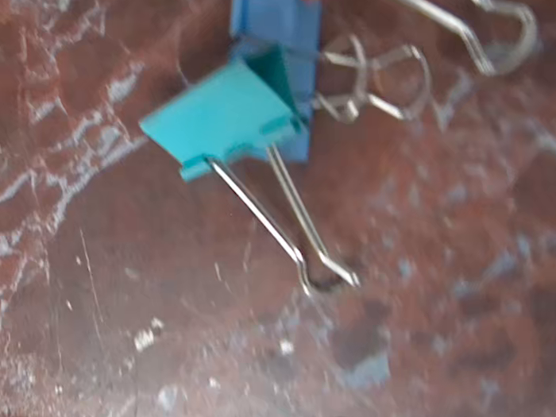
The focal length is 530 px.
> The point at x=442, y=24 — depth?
0.186 m
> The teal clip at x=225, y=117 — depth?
0.167 m
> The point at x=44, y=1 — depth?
0.192 m
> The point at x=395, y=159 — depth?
0.194 m
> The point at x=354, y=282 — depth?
0.201 m
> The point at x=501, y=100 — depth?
0.189 m
